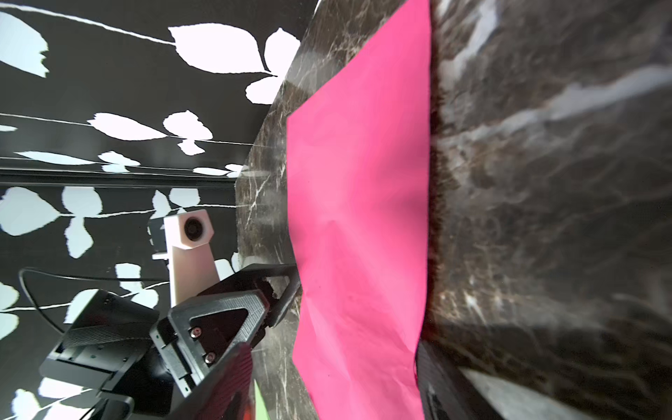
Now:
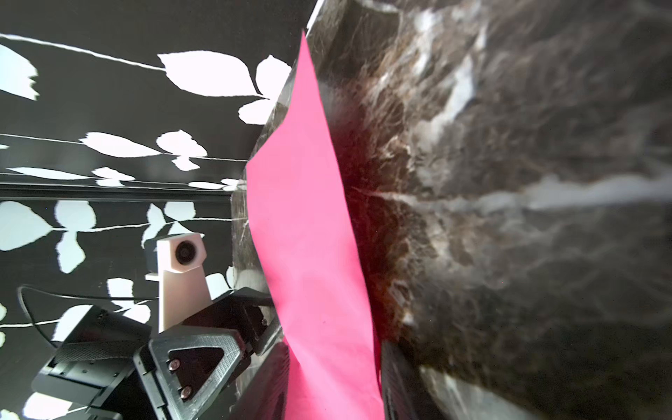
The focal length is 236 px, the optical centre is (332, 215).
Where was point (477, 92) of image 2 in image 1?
[501, 21]
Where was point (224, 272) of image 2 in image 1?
[229, 258]
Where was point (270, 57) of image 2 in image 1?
[279, 30]
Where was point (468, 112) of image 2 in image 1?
[491, 42]
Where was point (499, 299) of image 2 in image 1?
[520, 210]
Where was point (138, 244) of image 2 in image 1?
[145, 230]
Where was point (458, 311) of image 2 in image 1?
[479, 233]
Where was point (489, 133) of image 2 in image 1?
[513, 58]
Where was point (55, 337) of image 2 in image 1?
[66, 320]
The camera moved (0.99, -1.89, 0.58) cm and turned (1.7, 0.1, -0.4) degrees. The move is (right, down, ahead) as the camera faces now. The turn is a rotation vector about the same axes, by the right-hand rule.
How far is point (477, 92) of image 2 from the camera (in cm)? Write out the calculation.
Same point in image 1: (501, 21)
Lens distortion: small, but non-square pixels can throw off triangulation
Depth: about 6.5 cm
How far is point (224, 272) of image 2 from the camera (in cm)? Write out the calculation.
Same point in image 1: (229, 258)
Lens distortion: small
Corrected for the turn = (229, 258) rotated by (-1.7, -0.1, 0.4) degrees = (228, 265)
Shift in y = 265 - 272 = -7 px, too small to triangulate
Depth: about 73.5 cm
